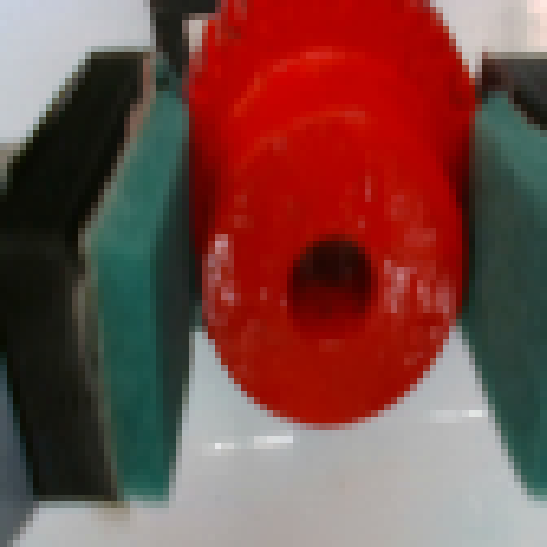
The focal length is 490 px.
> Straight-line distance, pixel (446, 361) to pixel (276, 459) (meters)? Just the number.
0.154
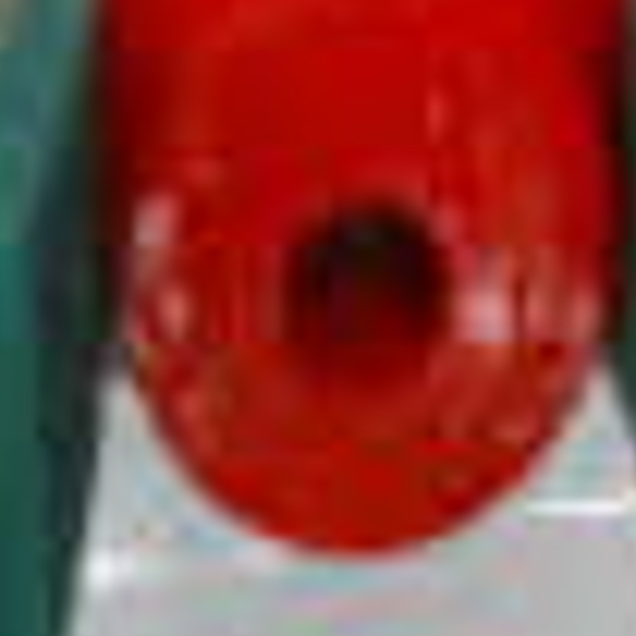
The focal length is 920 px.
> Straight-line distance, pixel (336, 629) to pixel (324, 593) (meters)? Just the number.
0.020
